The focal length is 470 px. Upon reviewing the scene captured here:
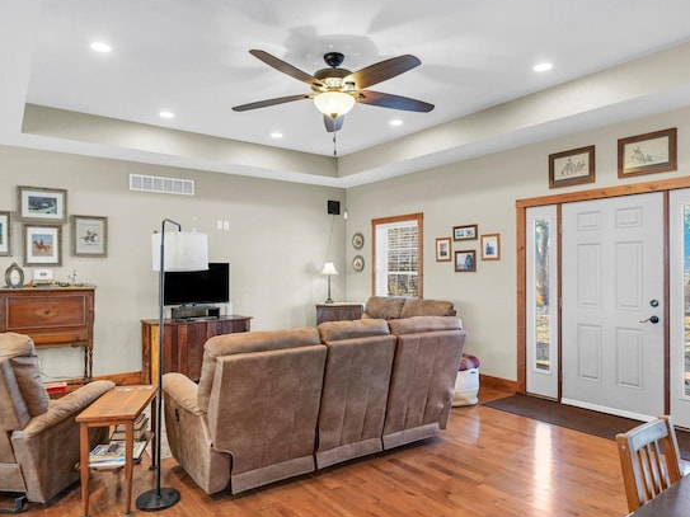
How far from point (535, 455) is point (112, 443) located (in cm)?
298

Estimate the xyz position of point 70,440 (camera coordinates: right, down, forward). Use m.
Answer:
(-1.71, 1.13, 2.90)

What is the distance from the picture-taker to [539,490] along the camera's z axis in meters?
2.97

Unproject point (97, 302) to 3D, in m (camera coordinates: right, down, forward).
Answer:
(-3.00, 0.54, 5.66)

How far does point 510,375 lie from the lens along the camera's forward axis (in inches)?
214

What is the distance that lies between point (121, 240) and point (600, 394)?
5.69 metres

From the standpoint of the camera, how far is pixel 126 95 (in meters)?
4.58

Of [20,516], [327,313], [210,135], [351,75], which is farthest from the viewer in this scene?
[327,313]

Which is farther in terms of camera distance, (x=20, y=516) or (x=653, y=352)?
(x=653, y=352)

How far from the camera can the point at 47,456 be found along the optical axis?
105 inches

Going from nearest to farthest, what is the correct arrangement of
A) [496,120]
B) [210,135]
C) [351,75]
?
1. [351,75]
2. [496,120]
3. [210,135]

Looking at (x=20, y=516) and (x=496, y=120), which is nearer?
(x=20, y=516)

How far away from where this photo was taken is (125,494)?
2.87m

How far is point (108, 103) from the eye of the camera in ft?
15.7

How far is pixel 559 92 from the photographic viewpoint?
4.37 m

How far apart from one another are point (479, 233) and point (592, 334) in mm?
1745

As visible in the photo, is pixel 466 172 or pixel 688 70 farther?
pixel 466 172

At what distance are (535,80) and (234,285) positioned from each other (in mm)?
4616

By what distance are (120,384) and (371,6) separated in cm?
510

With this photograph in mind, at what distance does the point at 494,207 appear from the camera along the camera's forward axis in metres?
5.63

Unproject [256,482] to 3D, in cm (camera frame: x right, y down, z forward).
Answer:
(-55, 138, 288)

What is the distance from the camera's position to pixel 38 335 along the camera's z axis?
485 centimetres

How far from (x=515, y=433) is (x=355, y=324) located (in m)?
1.93
